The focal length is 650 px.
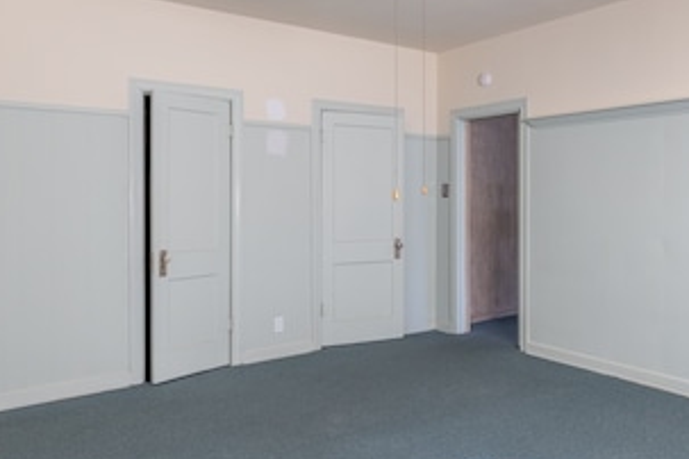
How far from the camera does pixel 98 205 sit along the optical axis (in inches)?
183

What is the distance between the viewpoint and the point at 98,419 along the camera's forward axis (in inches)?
163

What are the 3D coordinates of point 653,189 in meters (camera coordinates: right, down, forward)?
(2.08, -0.27, 4.06)

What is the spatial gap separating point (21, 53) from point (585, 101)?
3714mm

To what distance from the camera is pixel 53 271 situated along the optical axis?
4523 millimetres

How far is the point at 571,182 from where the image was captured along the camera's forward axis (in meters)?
4.68

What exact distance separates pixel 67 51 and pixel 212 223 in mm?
1459

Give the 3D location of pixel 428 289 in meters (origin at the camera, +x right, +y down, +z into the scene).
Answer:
(0.84, 0.57, 6.18)

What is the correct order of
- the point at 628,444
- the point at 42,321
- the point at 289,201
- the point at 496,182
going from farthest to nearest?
the point at 496,182, the point at 289,201, the point at 42,321, the point at 628,444

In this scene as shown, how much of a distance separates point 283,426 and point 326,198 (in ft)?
7.30

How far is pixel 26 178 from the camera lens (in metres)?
4.43

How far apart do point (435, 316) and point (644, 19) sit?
131 inches

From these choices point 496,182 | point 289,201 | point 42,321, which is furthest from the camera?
point 496,182

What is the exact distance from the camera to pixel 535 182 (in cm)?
501

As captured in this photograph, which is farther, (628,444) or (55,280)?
(55,280)

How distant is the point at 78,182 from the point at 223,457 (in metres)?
2.14

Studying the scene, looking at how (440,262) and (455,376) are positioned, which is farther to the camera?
(440,262)

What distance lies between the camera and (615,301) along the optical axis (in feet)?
14.4

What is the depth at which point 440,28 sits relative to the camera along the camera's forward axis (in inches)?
202

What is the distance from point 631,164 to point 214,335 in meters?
3.28

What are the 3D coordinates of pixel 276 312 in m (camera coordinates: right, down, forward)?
(-0.49, 0.65, 5.42)

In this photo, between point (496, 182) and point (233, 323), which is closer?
point (233, 323)

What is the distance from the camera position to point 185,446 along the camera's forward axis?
363 cm
